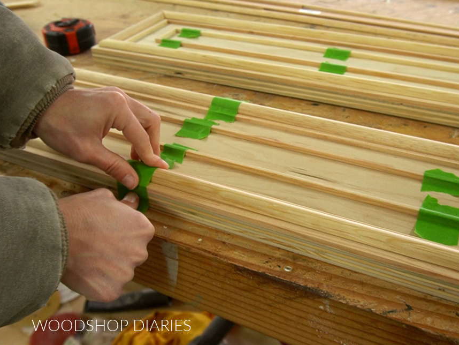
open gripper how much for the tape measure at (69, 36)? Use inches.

roughly 3.0 in

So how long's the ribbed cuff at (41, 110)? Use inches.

roughly 3.5 in

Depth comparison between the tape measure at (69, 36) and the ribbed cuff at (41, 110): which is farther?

the tape measure

